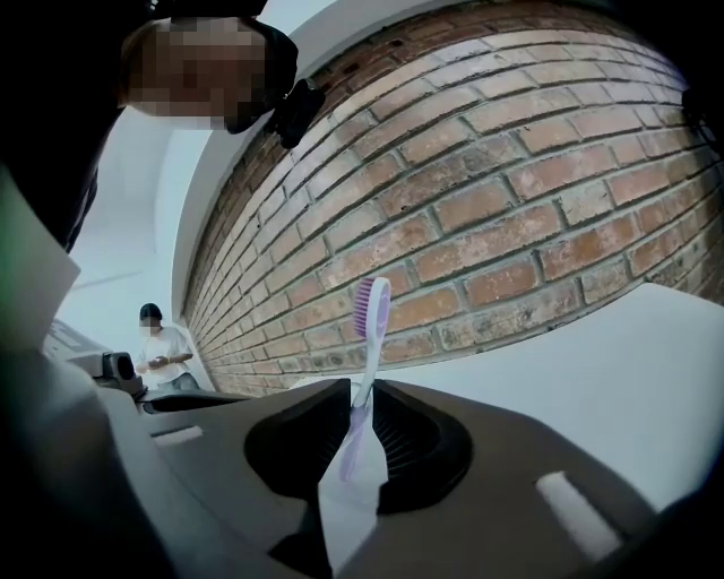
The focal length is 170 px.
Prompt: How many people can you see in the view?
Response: You can see two people.

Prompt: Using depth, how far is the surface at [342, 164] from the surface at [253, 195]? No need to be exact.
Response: about 290 mm

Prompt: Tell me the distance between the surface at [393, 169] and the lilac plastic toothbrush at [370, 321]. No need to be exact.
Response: about 251 mm

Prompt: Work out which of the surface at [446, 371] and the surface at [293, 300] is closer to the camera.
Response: the surface at [446, 371]

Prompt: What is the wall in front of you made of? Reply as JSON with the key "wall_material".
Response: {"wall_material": "brick"}

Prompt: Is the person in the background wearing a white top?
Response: Yes, a white top.

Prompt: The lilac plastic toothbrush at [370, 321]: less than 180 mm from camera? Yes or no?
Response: yes

